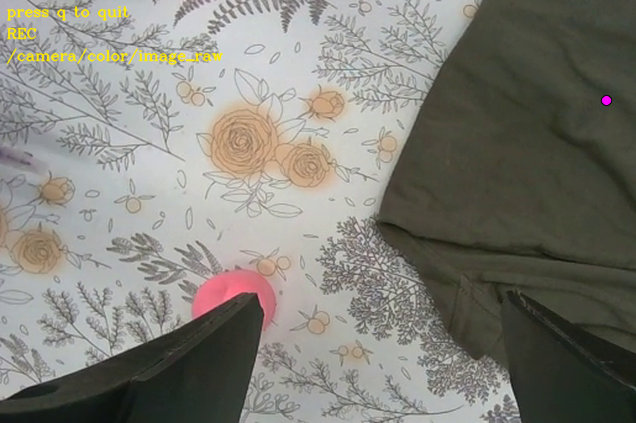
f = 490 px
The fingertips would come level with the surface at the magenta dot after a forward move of 161 millimeters.
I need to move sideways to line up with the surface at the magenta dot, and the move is 129 millimeters to the right.
